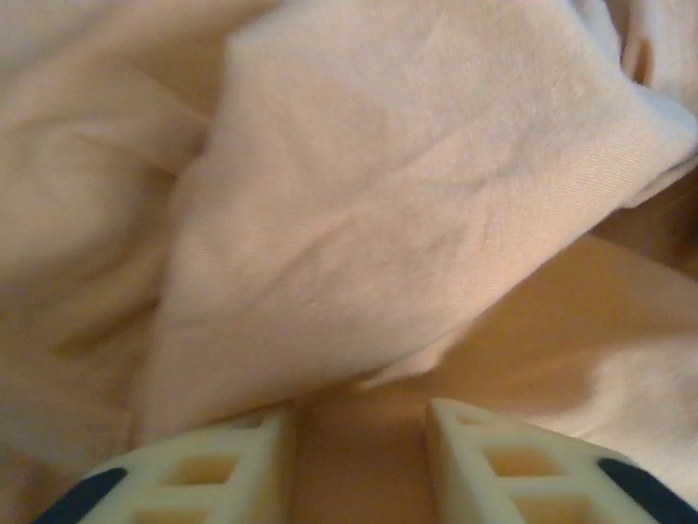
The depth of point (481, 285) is 8 centimeters.
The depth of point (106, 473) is 6 centimeters.
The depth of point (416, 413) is 10 centimeters.
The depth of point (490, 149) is 9 centimeters.
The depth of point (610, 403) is 10 centimeters.
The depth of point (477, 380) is 10 centimeters.
